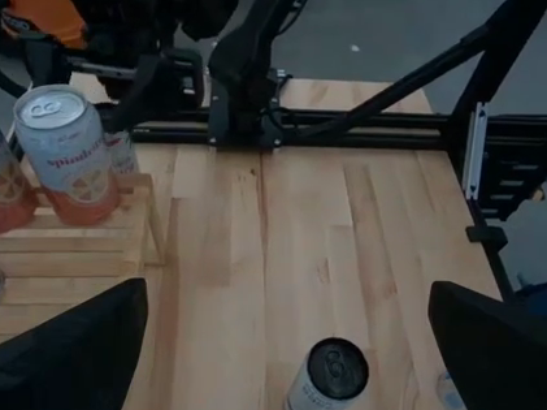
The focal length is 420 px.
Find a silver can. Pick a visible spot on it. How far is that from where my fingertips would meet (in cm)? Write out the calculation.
Where the fingertips would meet: pixel (300, 304), depth: about 11.0 cm
Silver can: pixel (331, 378), depth: about 35.7 cm
Forward = object depth - fingertip depth = 35.7 - 11.0 = 24.7 cm
Right of the fingertips: about 5.0 cm
Down from the fingertips: about 10.6 cm
Straight-line distance = sqrt(forward^2 + right^2 + down^2) = sqrt(24.7^2 + 5.0^2 + 10.6^2) = 27.3 cm
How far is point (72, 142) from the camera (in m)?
0.327
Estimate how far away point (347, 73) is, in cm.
229.7
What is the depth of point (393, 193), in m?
0.689
